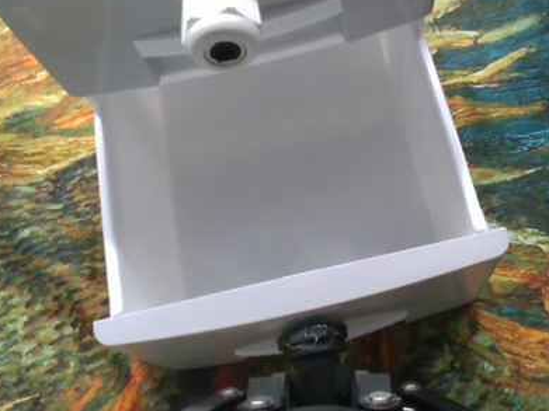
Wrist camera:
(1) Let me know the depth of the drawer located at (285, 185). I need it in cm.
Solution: 35.5
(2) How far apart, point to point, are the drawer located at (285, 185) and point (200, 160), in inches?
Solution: 2.0
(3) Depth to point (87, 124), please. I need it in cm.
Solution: 39.5
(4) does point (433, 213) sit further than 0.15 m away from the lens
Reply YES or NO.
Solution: YES
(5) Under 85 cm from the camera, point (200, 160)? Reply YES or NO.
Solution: YES
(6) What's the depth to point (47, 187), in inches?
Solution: 14.9
